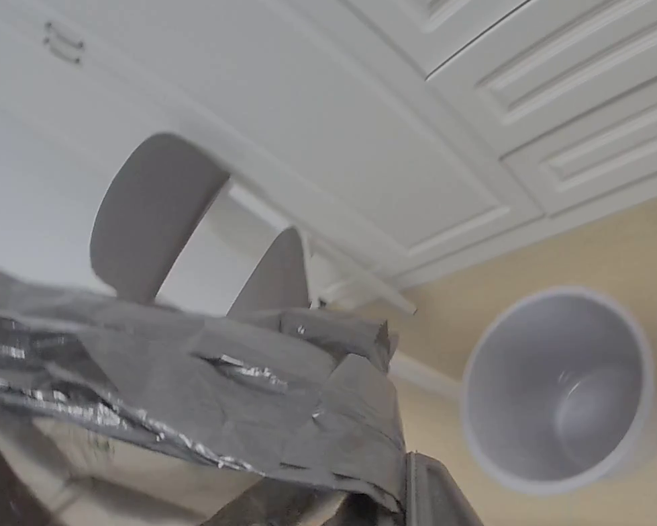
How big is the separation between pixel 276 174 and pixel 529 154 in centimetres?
50.8

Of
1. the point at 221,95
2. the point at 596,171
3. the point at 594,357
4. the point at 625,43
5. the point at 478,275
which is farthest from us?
the point at 478,275

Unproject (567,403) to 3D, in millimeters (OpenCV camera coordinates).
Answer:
(383, 231, 454)

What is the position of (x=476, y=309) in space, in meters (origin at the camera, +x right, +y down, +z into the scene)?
(0.342, 0.107, 0.755)

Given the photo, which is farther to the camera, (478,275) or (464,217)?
(478,275)

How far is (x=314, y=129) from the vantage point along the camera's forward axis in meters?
0.622

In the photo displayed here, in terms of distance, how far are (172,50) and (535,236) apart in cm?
80.5

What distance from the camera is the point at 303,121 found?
0.610 meters

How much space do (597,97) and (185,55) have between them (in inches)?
26.22

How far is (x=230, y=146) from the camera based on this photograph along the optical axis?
2.359 feet

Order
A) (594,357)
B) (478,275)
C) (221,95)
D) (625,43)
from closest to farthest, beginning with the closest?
(625,43), (594,357), (221,95), (478,275)

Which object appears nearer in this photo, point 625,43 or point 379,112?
point 625,43

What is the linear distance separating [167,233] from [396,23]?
599mm

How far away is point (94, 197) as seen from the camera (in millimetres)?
941

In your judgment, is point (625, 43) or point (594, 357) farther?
point (594, 357)

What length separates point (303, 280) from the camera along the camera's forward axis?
20.03 inches

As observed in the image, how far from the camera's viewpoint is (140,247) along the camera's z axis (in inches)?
29.17

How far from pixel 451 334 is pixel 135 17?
2.999 ft

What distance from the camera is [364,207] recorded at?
762mm

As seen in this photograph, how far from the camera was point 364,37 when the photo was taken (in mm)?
447

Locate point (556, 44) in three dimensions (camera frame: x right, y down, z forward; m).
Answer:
(0.281, -0.293, 0.346)

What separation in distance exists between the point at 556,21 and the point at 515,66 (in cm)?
8.3

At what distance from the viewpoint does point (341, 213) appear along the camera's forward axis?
803 mm
